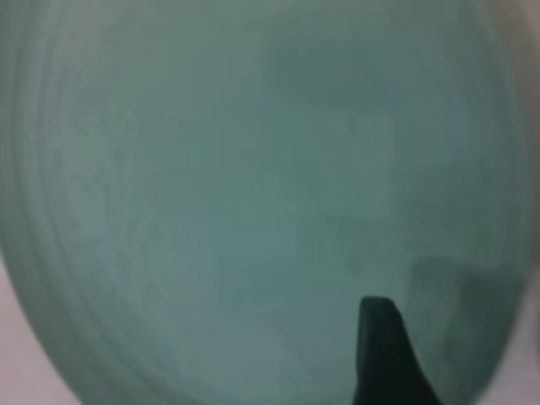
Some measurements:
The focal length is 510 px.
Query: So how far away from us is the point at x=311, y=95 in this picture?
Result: about 15.2 centimetres
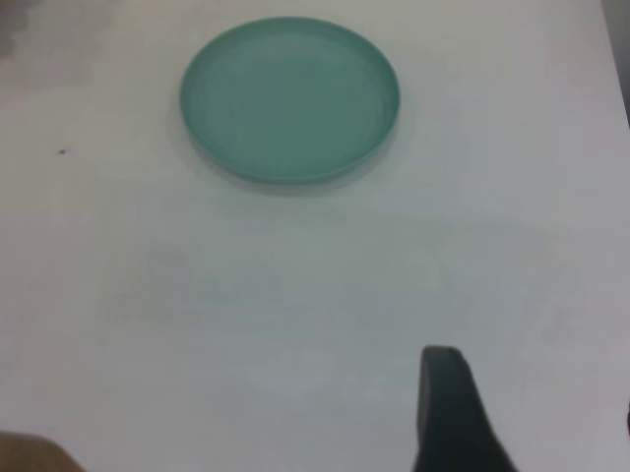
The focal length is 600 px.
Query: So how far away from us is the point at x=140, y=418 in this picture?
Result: about 42.8 centimetres
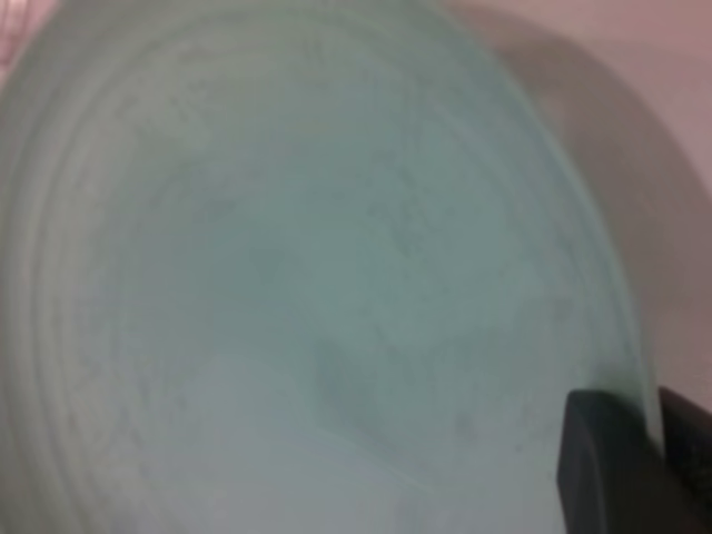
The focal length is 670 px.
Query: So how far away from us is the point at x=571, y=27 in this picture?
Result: about 16.6 centimetres
